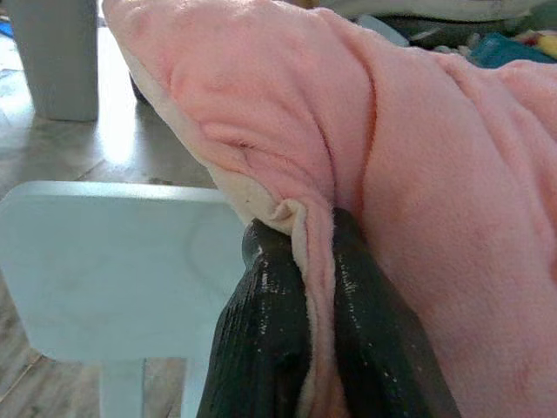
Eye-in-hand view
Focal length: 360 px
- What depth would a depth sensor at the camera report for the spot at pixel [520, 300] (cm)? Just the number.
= 7.5
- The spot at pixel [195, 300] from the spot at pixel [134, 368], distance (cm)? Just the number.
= 9.0
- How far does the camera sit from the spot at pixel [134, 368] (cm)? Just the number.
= 29.8
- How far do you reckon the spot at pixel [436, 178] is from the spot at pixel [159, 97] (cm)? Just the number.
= 7.7
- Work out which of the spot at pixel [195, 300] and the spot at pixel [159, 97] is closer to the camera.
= spot at pixel [159, 97]
